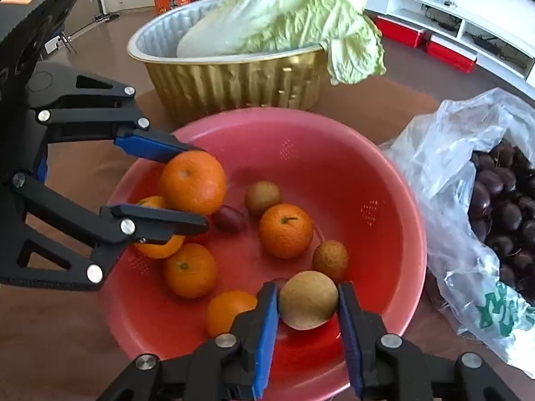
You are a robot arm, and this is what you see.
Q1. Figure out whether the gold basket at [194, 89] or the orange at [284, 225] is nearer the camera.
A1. The orange

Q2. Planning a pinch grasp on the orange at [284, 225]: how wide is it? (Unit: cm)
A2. 3.6cm

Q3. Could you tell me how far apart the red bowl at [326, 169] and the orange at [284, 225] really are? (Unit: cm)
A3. 5.4cm

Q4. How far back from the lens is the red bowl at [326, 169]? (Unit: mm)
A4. 196mm

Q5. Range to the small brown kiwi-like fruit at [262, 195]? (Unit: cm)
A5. 19.3cm

